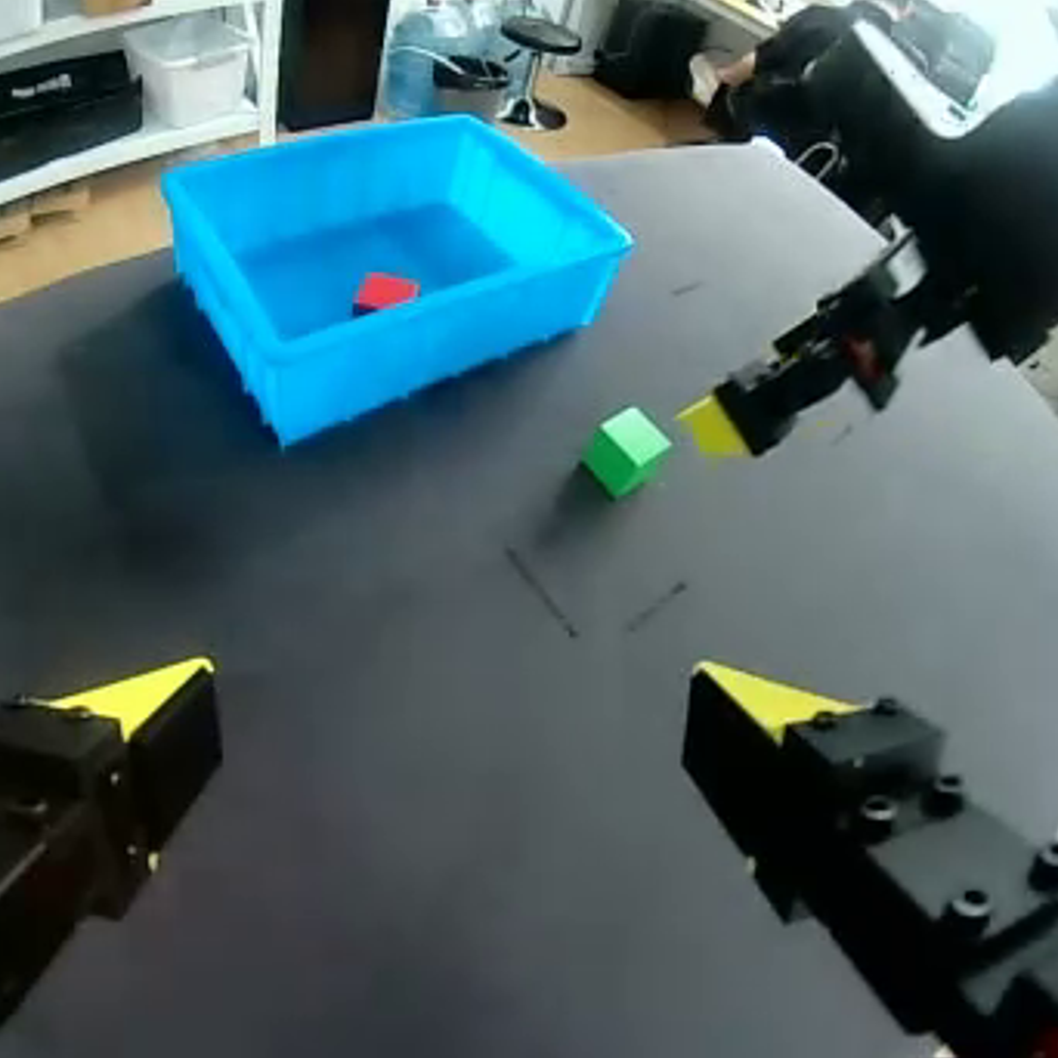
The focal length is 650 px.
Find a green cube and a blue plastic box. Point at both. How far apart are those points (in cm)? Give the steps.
Green cube: at (623, 453), depth ≈ 31.5 cm
Blue plastic box: at (437, 202), depth ≈ 46.2 cm
Offset across the image ≈ 20.5 cm
Depth offset = 46.2 − 31.5 = 14.7 cm
Straight-line distance = √(offset across the image² + depth offset²) = √(20.5² + 14.7²) = 25.2 cm
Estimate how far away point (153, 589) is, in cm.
25.6
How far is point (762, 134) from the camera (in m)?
1.544
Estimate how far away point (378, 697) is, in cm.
24.6
